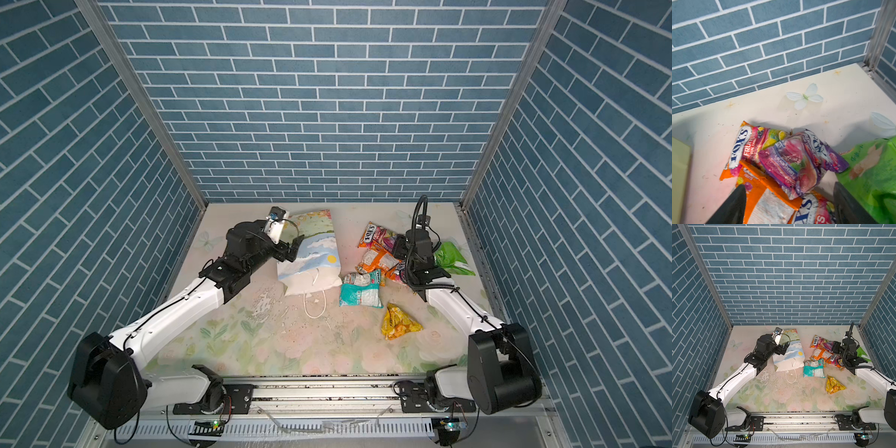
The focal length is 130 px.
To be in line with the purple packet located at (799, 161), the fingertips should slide 0.9 inches right.
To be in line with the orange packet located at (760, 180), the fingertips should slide 1.8 inches left.
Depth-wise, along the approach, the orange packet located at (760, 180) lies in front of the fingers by 3.6 inches.
